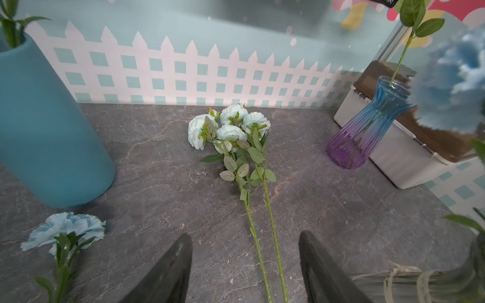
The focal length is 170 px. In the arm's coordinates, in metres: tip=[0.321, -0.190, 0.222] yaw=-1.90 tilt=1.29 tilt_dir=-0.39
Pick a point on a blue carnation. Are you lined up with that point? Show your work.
Blue carnation: pixel (64, 222)
Going straight down, the gripper lands at: (211, 300)
Offset right in the image ≈ -0.193 m
Offset up in the image ≈ 0.057 m
Image right, in the arm's axes = (cos(yaw), sin(yaw)) = (cos(-1.90), sin(-1.90)) = (-0.323, -0.946)
Image up, in the arm's axes = (-sin(yaw), cos(yaw)) = (0.946, -0.323)
Move = offset right · image right + offset up · image up = -0.193 · (-0.323, -0.946) + 0.057 · (0.946, -0.323) = (0.116, 0.164) m
New position = tip + move = (0.321, -0.190) + (0.116, 0.164) = (0.437, -0.026) m
Length of the move = √(0.116² + 0.164²) = 0.201 m
Lined up (within 0.02 m)? 0.201 ≥ 0.02, so no
